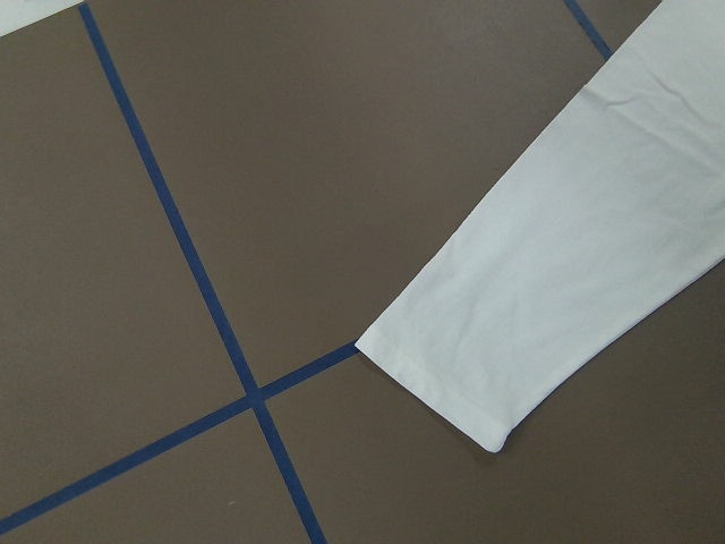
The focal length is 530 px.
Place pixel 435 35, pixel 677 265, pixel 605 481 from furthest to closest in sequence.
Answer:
1. pixel 435 35
2. pixel 677 265
3. pixel 605 481

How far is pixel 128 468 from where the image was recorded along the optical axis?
1.269ft

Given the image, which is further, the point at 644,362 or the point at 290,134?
the point at 290,134

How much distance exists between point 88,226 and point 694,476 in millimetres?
504

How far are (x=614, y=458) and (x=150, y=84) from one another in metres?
0.485

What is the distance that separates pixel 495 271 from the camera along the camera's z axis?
41.8 cm

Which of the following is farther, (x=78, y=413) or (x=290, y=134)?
(x=290, y=134)

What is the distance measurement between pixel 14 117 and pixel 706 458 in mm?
623

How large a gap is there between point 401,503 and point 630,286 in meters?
0.242

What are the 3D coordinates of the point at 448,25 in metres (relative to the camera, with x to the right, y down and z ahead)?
(0.076, -0.225, 0.474)

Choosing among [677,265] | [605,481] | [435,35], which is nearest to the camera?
[605,481]

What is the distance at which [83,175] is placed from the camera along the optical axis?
0.443 meters

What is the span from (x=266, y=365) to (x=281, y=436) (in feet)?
0.177

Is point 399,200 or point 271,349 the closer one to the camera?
point 271,349

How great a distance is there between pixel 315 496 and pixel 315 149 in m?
0.275

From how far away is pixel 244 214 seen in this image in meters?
0.433

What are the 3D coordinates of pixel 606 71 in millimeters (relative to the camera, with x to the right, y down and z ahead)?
(213, -178, 460)

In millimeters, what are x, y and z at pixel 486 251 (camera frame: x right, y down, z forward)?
(99, -19, 422)

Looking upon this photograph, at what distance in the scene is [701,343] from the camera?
403 millimetres

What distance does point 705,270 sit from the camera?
1.366ft

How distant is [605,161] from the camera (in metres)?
0.440

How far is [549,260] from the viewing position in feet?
1.377

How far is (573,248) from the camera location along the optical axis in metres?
0.422
